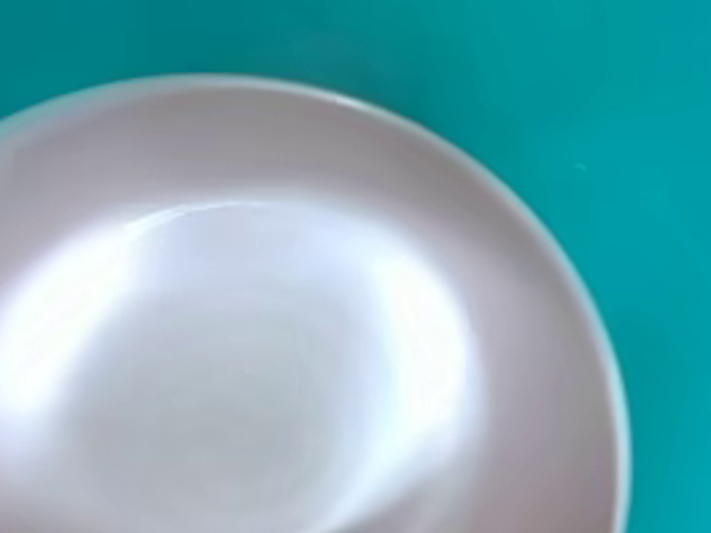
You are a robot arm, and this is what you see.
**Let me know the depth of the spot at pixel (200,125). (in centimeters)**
Somewhere near 16.8 cm.

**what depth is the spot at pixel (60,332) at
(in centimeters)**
Close to 17.1 cm.

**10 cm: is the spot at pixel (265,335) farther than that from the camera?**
Yes.

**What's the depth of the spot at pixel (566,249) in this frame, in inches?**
The camera is 7.0 in from the spot at pixel (566,249).

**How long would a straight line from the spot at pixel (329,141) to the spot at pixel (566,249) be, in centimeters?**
5.3 cm

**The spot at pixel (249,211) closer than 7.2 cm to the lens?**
No.

